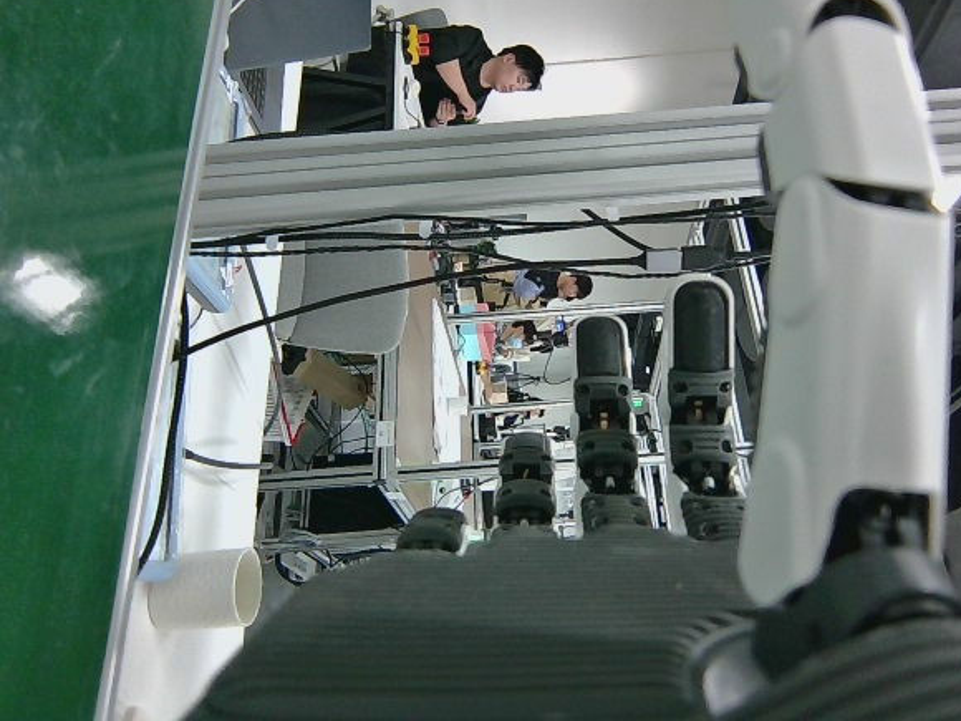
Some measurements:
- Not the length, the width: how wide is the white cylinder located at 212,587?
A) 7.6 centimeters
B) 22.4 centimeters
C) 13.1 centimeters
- A) 7.6 centimeters
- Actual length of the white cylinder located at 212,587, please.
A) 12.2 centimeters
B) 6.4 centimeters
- A) 12.2 centimeters
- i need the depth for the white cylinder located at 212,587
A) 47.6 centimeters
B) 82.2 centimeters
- B) 82.2 centimeters
